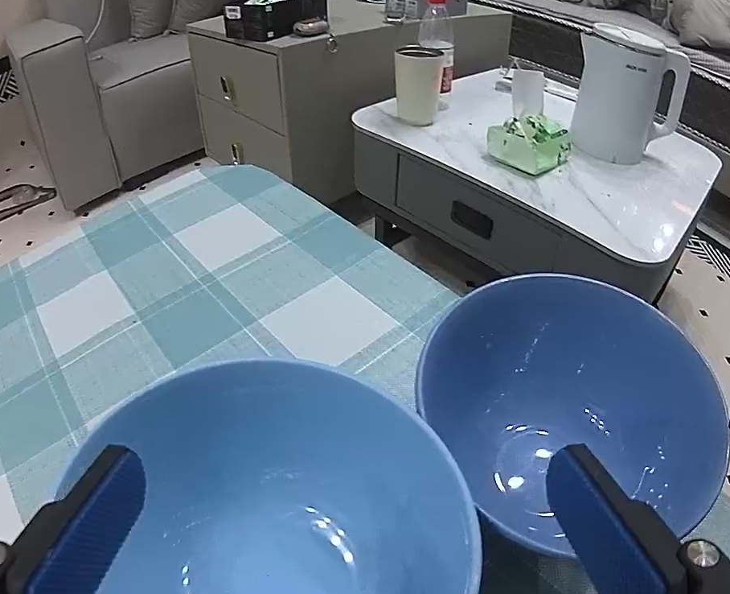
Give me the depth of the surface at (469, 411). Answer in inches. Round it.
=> Approx. 10in
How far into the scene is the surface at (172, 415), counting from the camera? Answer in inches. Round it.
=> Approx. 8in
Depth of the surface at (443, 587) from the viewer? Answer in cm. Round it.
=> Approx. 16cm
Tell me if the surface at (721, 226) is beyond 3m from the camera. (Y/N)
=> N
